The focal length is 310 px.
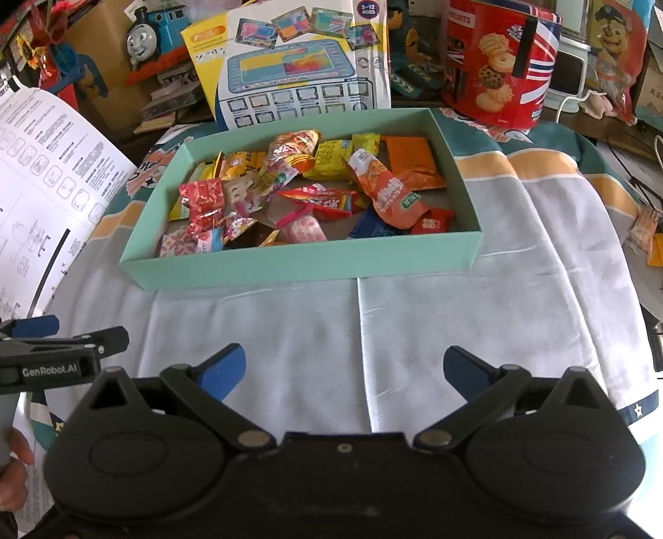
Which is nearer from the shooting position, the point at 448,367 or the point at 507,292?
the point at 448,367

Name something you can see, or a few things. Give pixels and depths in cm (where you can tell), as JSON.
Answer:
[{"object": "toy train", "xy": [153, 37]}, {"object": "red cookie tin", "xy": [497, 62], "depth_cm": 33.4}, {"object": "large printed instruction sheet", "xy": [37, 178]}, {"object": "mint-green box", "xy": [307, 265], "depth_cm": 28.9}, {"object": "toy tablet package", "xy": [289, 70], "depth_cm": 39.8}]

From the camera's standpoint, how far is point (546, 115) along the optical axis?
1.500 ft

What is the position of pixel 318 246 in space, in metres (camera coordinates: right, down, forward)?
(-0.022, -0.023, 0.265)

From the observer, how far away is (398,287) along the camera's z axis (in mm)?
296

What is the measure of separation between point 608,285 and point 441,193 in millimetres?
244

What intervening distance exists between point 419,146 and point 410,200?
11.5 centimetres

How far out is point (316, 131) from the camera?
40.5cm

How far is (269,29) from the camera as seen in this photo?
1.095ft

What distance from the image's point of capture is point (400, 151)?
1.243 feet

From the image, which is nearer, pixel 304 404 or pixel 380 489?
pixel 380 489

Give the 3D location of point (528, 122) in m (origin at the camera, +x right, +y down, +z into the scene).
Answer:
(0.315, -0.257, 0.411)

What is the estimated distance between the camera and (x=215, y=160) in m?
0.439

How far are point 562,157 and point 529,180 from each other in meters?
0.085

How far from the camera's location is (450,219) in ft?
1.039

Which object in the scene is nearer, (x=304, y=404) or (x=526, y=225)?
(x=304, y=404)

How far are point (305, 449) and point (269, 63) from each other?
19.66 inches

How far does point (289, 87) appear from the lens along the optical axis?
425mm
